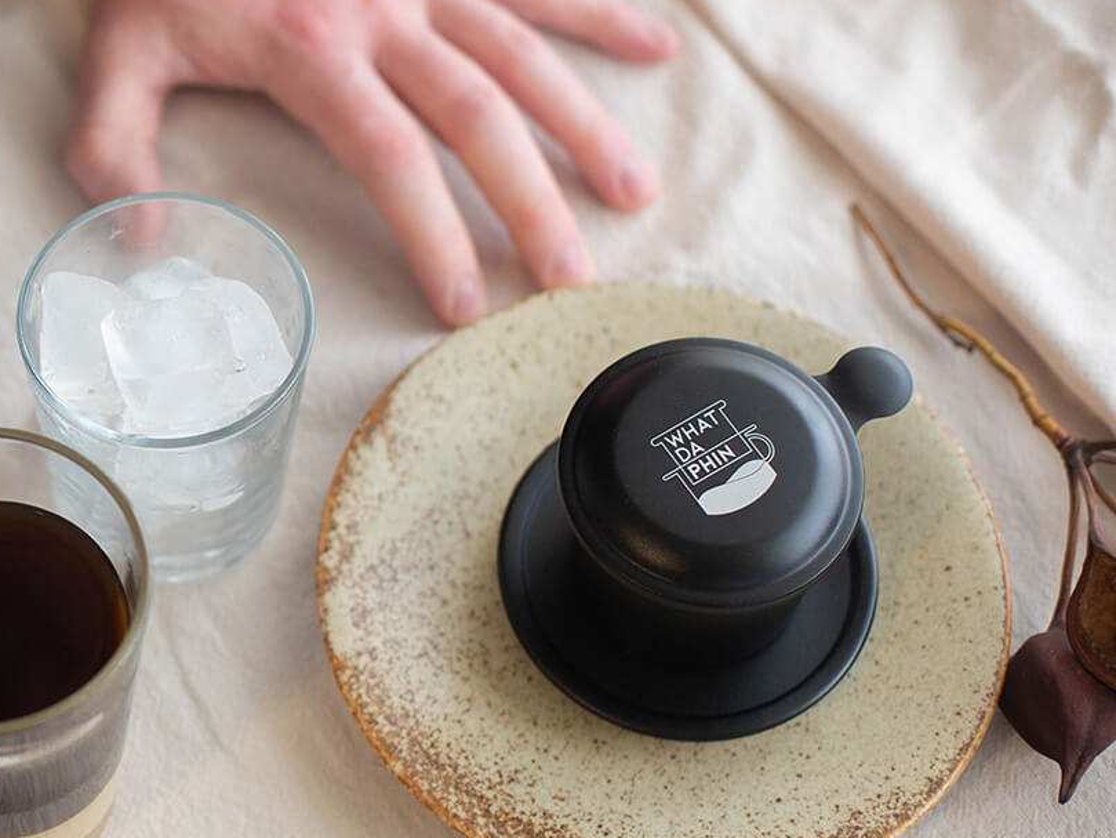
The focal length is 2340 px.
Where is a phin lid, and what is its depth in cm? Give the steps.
Position in the image: (712, 474)
Edges: (558, 464), (861, 479)
Apparent span = √((861 − 558)² + (479 − 464)²) = 303 px
Real span ≈ 7.6 cm
Distance = focal length × real span ÷ apparent span = 2340 × 7.6 ÷ 303 = 58.7 cm
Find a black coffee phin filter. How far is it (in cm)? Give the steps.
Position in the image: (702, 537)
Edges: (586, 704), (862, 347)
Apparent span = √((862 − 586)² + (704 − 347)²) = 451 px
Real span ≈ 11.6 cm
Distance = focal length × real span ÷ apparent span = 2340 × 11.6 ÷ 451 = 60.2 cm
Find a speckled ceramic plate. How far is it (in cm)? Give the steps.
Position in the image: (575, 757)
Edges: (326, 505), (969, 757)
Apparent span = √((969 − 326)² + (757 − 505)²) = 691 px
Real span ≈ 18.6 cm
Distance = focal length × real span ÷ apparent span = 2340 × 18.6 ÷ 691 = 63.0 cm
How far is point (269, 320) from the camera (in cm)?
65.6
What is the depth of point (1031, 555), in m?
0.675
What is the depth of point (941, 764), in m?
0.611
